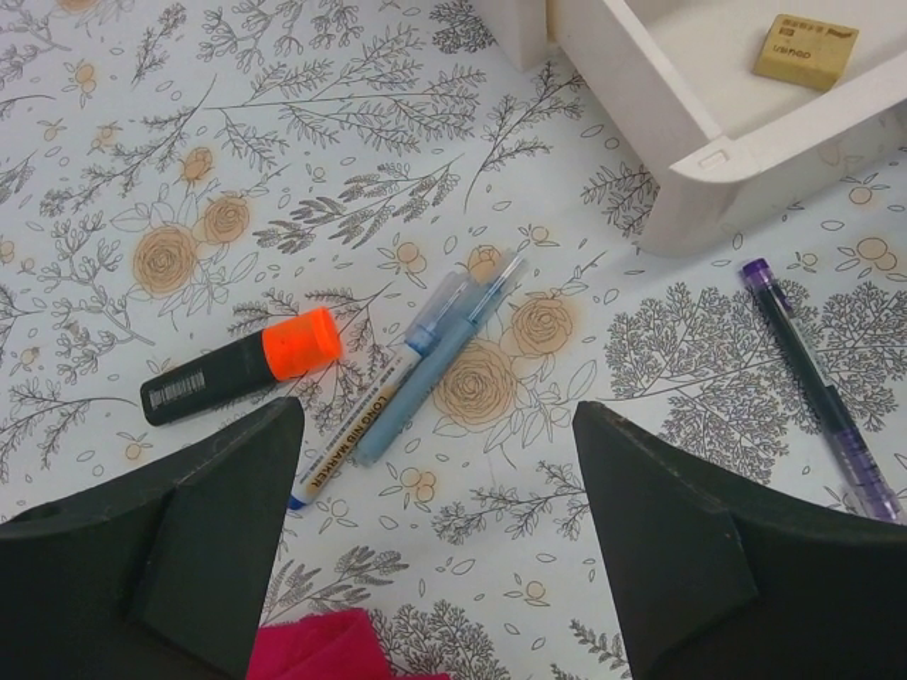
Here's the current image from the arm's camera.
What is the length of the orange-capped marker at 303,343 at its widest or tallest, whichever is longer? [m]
0.106 m

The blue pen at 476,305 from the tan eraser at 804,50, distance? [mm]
172 mm

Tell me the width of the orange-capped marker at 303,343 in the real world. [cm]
2.5 cm

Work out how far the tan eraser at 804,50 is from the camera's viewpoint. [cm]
22.7 cm

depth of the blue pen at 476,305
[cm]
25.2 cm

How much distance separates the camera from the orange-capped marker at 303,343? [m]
0.258 m

